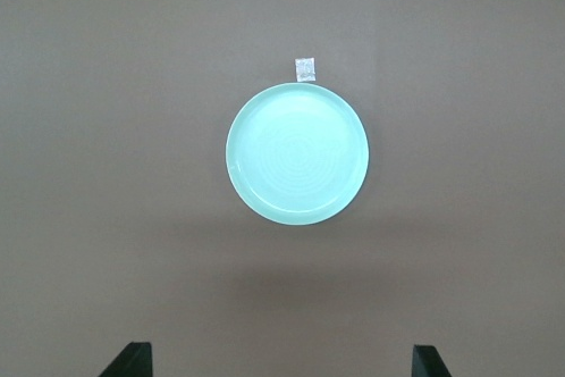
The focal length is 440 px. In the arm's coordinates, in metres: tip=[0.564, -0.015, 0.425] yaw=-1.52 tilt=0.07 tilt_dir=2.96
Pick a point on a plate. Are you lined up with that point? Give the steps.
Plate: at (296, 140)
Spot straight below the gripper: (308, 182)
Gap right in the picture: about -0.014 m
Gap up in the picture: about 0.057 m
Picture right, in the arm's axes = (cos(yaw), sin(yaw)) = (cos(-1.52), sin(-1.52)) = (0.051, -0.999)
Picture up, in the arm's axes = (-sin(yaw), cos(yaw)) = (0.999, 0.051)
Move = gap right * picture right + gap up * picture up = -0.014 * (0.051, -0.999) + 0.057 * (0.999, 0.051) = (0.056, 0.017) m
Goal = tip + move = (0.564, -0.015) + (0.056, 0.017) = (0.620, 0.002) m
Length of the move = sqrt(0.056^2 + 0.017^2) = 0.059 m
Lined up (within 0.02 m)? 0.059 >= 0.02, so no
